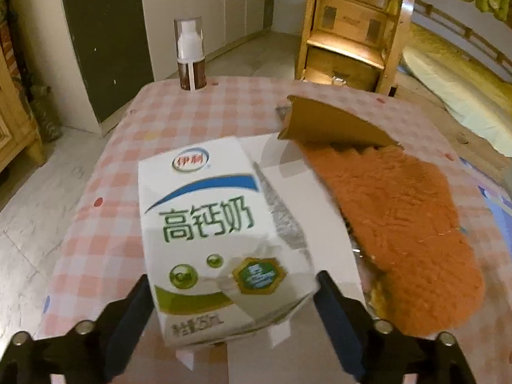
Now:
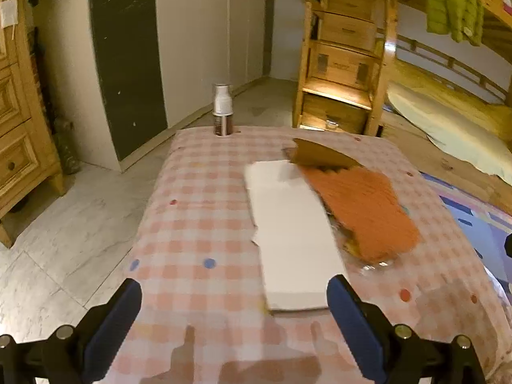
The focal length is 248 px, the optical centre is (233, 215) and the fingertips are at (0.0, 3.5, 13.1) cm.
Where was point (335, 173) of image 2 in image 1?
[358, 156]
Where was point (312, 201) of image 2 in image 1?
[318, 204]
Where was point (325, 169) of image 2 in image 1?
[341, 147]
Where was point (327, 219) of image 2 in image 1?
[348, 239]
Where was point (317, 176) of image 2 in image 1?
[328, 160]
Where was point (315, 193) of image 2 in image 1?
[326, 191]
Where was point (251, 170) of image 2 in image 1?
[220, 143]
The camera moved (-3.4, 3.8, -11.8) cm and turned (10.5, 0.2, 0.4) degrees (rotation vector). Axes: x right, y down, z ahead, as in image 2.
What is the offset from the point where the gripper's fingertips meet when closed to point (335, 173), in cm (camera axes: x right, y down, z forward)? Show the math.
Same point in image 1: (358, 156)
Lens distortion: large, but it mostly cancels out here
With the camera's turn undone = (358, 156) rotated by (-10.5, -0.2, -0.4) degrees = (353, 202)
Parallax in y = 202 − 173 = 29 px
Pixels from centre = 202 − 215 = -13 px
Depth = (focal length × move down − pixels from centre × move ahead) / parallax = (248 × 3.8 − (-13) × (-11.8)) / 29 = (942.4 − 153.4) / 29 = 789 / 29 = 27.2 cm
Right of the camera ≈ 12.0 cm
Down from the camera ≈ -4.9 cm
From the fingertips = (right, down, depth) − fingertips = (12.0, -4.9, 27.2) − (0.0, 3.5, 13.1) = (12.0, -8.4, 14.1) cm
Between the fingers? no
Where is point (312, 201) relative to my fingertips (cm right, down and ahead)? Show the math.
Same point in image 1: (318, 204)
Lens distortion: small
With the camera's turn undone = (318, 204) rotated by (-10.5, -0.2, -0.4) degrees = (318, 249)
Parallax in y = 249 − 201 = 48 px
Pixels from centre = 249 − 215 = 34 px
Depth = (focal length × move down − pixels from centre × move ahead) / parallax = (248 × 3.8 − 34 × (-11.8)) / 48 = (942.4 − (-401.2)) / 48 = 1343.6 / 48 = 28.0 cm
Right of the camera ≈ 9.2 cm
Down from the camera ≈ -1.7 cm
From the fingertips = (right, down, depth) − fingertips = (9.2, -1.7, 28.0) − (0.0, 3.5, 13.1) = (9.2, -5.2, 14.9) cm
Between the fingers? no
